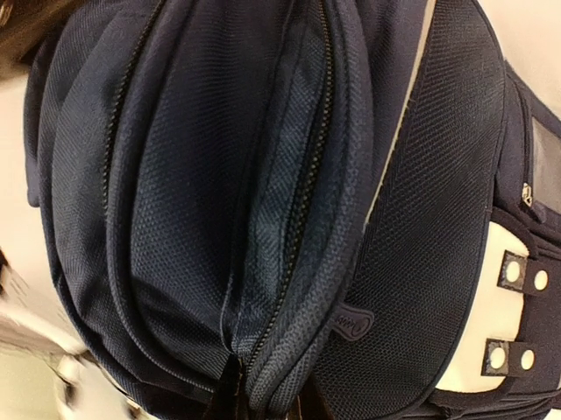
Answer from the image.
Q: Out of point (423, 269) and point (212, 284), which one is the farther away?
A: point (423, 269)
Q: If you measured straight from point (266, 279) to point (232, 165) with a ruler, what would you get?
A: 35 mm
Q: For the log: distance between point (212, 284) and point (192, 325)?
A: 18 mm
